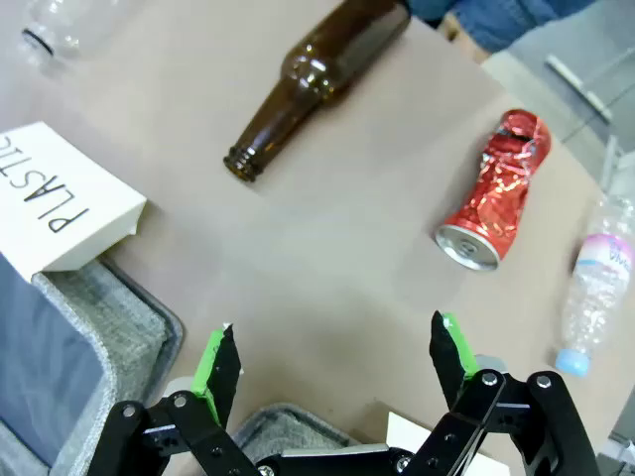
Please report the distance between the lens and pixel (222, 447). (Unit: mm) 75 millimeters
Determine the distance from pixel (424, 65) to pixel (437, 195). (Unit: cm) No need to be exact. 12 centimeters
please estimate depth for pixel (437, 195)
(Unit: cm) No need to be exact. 26 centimeters
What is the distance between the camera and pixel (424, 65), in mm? 272 millimeters
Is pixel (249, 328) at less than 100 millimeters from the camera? no
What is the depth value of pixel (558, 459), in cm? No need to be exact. 6 centimeters
